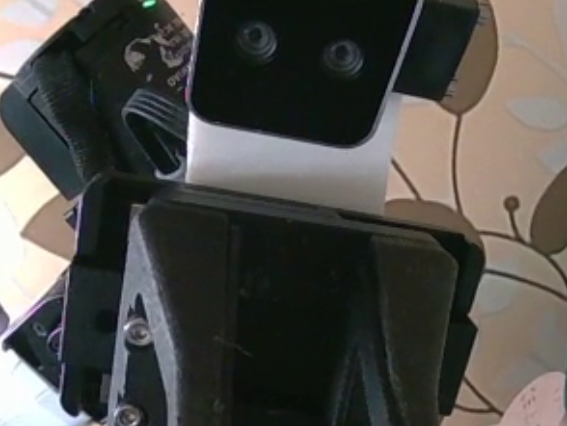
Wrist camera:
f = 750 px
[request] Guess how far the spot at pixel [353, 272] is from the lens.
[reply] About 17 cm.
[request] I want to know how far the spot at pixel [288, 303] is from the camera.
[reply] About 17 cm.
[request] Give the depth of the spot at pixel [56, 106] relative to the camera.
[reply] About 24 cm.
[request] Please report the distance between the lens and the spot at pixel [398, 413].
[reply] About 13 cm.
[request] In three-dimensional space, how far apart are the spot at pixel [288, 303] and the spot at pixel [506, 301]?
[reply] About 67 cm.
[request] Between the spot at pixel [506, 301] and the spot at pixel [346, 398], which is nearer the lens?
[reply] The spot at pixel [346, 398].
